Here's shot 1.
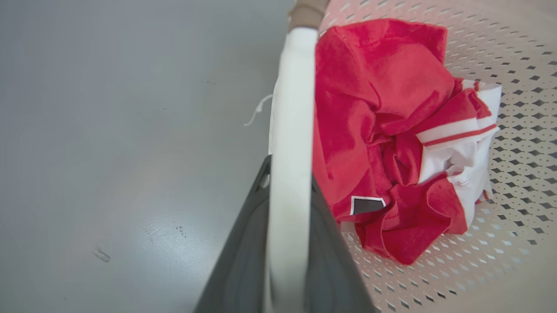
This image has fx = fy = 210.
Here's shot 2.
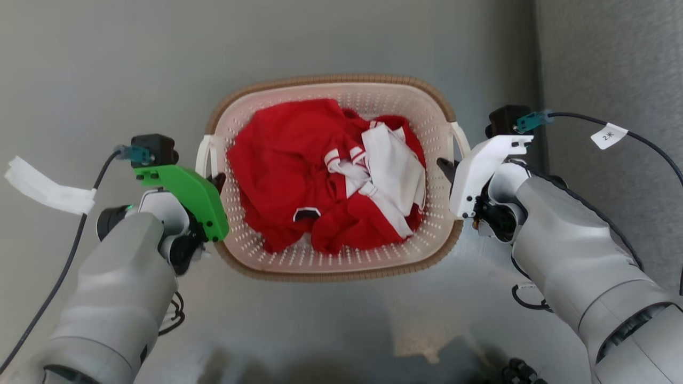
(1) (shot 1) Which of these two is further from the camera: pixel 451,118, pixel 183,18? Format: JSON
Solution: {"value": "pixel 183,18"}
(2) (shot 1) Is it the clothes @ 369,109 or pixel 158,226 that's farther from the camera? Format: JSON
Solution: {"value": "pixel 158,226"}
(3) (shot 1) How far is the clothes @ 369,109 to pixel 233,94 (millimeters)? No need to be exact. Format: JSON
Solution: {"value_mm": 125}
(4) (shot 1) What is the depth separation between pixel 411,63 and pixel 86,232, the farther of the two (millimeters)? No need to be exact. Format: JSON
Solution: {"value_mm": 56}
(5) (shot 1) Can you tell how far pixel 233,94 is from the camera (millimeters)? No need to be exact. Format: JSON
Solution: {"value_mm": 201}
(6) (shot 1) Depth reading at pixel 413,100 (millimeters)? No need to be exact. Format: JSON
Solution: {"value_mm": 135}
